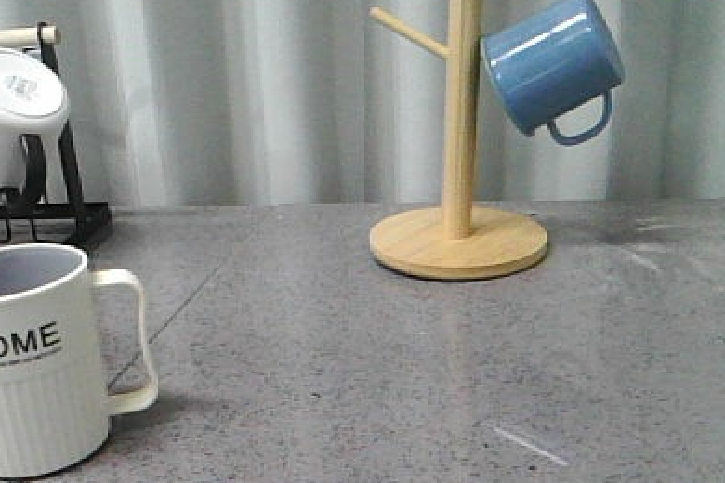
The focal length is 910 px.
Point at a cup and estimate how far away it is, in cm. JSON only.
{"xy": [8, 316], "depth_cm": 41.1}
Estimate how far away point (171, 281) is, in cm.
68.6
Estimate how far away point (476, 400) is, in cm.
47.9
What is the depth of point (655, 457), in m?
0.415
